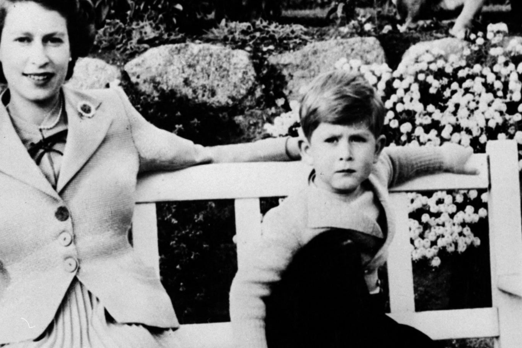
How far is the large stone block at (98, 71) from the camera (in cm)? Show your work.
Endpoints: (73, 71), (121, 77)
Real size ≈ 16.7 cm
Size in the image = √((121 − 73)² + (77 − 71)²) = 48 px
Focal length ≈ 1070 px
Distance = focal length × real size / size in the image = 1070 × 16.7 / 48 = 372.3 cm
